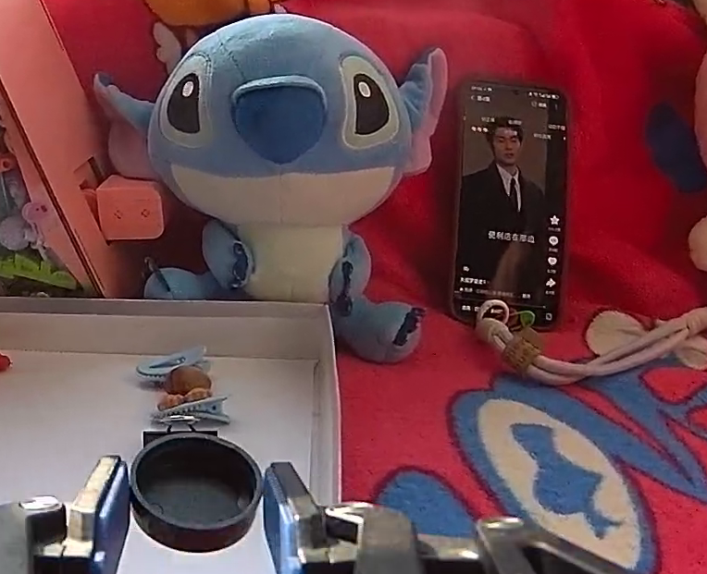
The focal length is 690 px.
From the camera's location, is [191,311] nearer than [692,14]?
Yes

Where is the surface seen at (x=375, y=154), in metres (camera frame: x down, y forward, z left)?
(-0.071, 0.368, -0.013)

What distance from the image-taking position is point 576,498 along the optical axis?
0.933 ft

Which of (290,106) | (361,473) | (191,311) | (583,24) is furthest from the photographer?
(583,24)

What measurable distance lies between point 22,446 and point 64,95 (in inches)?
8.83

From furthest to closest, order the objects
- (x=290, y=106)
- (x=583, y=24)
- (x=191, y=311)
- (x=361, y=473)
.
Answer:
(x=583, y=24), (x=191, y=311), (x=290, y=106), (x=361, y=473)

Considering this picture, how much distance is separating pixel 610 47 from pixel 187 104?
0.301m

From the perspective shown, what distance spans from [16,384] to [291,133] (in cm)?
19.8

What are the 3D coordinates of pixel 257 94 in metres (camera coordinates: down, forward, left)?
(-0.096, 0.333, 0.045)

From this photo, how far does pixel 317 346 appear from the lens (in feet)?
1.228

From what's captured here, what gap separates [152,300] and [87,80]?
6.76 inches

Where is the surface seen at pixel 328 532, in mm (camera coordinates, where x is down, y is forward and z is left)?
(37, 100, 3)

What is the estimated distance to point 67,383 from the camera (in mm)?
341

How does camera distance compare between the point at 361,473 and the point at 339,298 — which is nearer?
the point at 361,473

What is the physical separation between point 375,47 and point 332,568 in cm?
40.6

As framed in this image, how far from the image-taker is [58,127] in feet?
1.227

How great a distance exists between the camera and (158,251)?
40.2 centimetres

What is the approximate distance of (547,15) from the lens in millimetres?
439

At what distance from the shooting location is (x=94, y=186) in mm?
400

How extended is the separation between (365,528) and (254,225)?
0.295 metres

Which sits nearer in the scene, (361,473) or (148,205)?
(361,473)

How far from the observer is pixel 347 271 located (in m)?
0.379

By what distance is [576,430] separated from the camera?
332 mm
